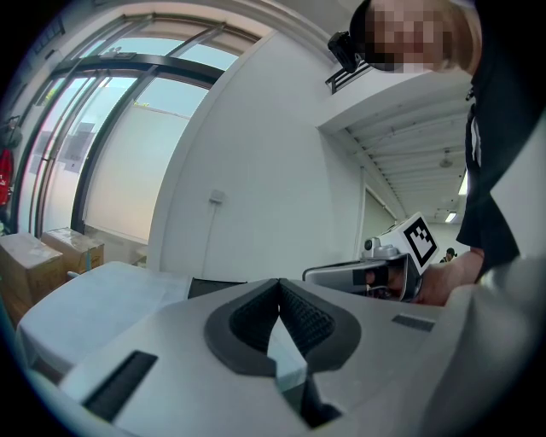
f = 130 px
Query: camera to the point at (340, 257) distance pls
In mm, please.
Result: 1560
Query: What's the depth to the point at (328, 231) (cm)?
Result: 140.9
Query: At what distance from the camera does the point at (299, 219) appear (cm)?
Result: 119.4
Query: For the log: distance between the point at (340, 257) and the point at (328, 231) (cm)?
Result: 47.6
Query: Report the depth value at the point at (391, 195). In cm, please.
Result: 239.5
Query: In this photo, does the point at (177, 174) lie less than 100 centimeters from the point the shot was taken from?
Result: Yes
